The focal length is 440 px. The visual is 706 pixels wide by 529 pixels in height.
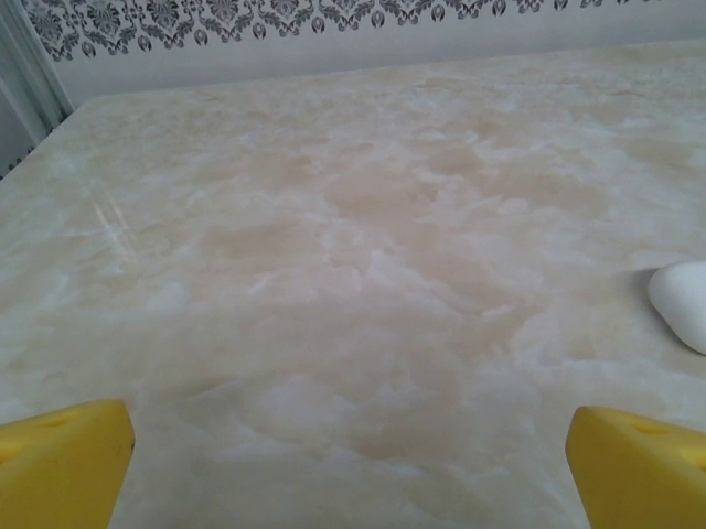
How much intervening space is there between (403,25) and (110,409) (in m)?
0.45

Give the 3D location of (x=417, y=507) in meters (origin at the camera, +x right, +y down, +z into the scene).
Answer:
(0.024, 0.079, 0.143)

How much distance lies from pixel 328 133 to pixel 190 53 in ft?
0.71

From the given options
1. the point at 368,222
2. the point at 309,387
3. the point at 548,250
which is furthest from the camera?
the point at 368,222

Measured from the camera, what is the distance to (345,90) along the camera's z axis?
0.41 m

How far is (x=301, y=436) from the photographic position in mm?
164

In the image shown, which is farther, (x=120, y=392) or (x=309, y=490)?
(x=120, y=392)

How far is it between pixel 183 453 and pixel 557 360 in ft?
0.50

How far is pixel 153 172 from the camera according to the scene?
330 mm

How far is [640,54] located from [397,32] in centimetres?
23.4

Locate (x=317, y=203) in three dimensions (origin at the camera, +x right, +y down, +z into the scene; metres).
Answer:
(-0.018, -0.041, 0.277)

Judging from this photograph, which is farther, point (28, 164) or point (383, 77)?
point (383, 77)

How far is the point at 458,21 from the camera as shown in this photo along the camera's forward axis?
0.43m

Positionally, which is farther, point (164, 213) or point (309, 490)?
point (164, 213)

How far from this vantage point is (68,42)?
0.44 m

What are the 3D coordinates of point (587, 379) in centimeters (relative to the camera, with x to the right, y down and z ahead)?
(9.6, 4.4, 17.1)

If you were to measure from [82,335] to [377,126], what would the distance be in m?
0.26

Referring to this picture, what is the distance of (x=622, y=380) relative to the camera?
16.9 cm

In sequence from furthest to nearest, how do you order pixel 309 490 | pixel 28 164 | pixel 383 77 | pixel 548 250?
pixel 383 77 > pixel 28 164 > pixel 548 250 > pixel 309 490

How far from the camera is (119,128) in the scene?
0.40m

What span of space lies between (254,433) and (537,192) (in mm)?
212

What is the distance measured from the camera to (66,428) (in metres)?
0.08

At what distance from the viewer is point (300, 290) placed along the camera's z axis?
222 mm
